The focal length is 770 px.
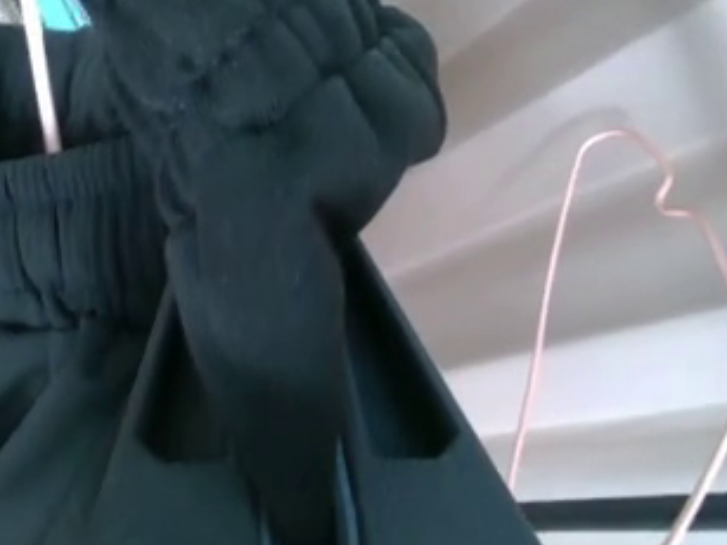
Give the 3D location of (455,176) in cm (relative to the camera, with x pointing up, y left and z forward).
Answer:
(9.2, -8.3, 75.9)

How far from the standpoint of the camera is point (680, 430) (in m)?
0.75

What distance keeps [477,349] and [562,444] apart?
0.471ft

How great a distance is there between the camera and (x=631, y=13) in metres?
0.61

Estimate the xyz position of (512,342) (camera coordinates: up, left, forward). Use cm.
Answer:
(-6.6, -13.5, 77.0)

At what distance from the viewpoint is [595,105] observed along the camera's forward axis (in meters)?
0.65

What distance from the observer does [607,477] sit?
809mm

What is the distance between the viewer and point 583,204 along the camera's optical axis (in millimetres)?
736

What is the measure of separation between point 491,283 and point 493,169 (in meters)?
0.13

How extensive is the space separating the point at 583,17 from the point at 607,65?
0.05m

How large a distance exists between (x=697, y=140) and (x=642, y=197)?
6.9 cm

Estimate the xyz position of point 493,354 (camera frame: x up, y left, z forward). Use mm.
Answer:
(-79, -121, 784)

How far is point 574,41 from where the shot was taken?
0.65m

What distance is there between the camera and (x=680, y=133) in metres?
0.64

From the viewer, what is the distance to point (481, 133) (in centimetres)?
70.7

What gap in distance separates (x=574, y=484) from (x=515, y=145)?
35.7cm

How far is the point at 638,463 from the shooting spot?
784 mm

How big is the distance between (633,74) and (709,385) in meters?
0.27
